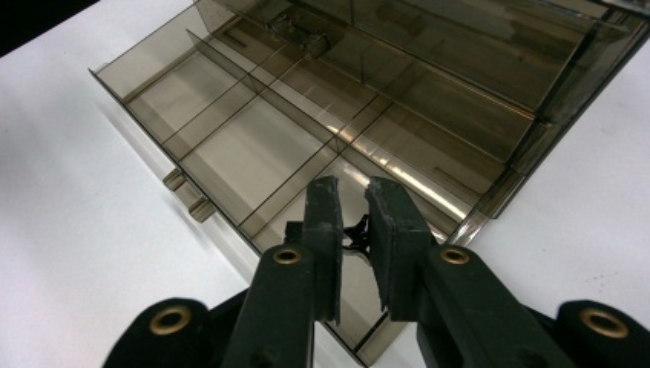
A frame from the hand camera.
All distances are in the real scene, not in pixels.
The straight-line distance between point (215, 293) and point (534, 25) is 15.7 centimeters.
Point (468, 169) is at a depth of 16.7 centimeters.
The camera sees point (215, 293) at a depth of 15.7 centimeters.
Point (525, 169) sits 11.7 centimeters from the camera.
